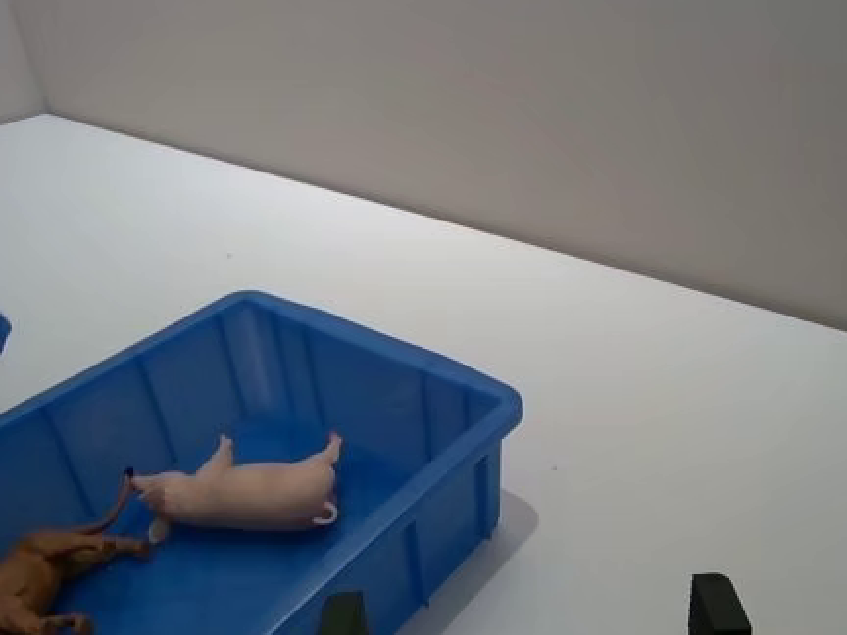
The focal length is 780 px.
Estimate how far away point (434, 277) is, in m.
0.555
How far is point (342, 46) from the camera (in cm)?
59.8
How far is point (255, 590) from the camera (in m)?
0.336
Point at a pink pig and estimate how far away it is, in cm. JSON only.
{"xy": [255, 496], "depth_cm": 34.6}
